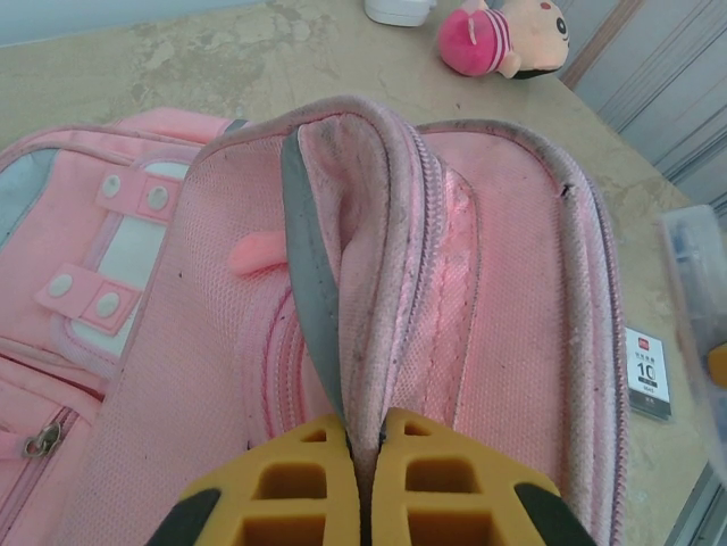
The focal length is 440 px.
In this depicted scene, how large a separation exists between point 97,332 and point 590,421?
0.794ft

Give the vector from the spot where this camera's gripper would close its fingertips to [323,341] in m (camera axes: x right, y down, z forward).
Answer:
(-0.009, -0.018, 0.006)

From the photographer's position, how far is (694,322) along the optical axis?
0.182 m

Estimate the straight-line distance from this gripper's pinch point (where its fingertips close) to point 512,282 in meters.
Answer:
0.048

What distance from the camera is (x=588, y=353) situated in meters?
0.090

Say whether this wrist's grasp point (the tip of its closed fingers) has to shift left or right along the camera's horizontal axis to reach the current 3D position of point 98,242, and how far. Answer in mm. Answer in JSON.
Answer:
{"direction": "left", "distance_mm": 155}

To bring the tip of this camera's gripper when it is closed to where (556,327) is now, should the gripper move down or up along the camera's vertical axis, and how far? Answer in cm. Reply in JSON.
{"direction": "up", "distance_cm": 2.2}

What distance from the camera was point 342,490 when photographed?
0.205 ft

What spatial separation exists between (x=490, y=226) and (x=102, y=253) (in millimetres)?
235

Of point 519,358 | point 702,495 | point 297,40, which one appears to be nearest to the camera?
point 519,358

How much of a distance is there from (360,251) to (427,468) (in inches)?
1.75

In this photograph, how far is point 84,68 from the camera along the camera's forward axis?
1.401 feet

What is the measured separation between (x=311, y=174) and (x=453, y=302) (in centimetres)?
5.1

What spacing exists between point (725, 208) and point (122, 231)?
77.5 cm

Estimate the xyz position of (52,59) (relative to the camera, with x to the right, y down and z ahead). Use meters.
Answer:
(-0.294, -0.202, 0.420)

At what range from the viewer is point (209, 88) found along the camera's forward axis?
460 mm

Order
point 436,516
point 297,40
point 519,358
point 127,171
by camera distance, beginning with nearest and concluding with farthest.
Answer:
1. point 436,516
2. point 519,358
3. point 127,171
4. point 297,40

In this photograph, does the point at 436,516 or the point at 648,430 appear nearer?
the point at 436,516

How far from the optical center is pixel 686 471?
396mm

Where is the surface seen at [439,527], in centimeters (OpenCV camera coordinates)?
(1.1, 3.5, 6.0)

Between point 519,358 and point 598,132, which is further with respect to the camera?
point 598,132

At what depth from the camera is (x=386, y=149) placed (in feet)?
0.317

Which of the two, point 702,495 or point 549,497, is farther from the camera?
point 702,495

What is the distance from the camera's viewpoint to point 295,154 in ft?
0.412

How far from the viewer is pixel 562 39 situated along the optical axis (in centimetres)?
57.3

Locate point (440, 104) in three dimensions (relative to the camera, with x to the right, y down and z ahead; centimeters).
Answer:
(10.2, -20.9, 55.6)
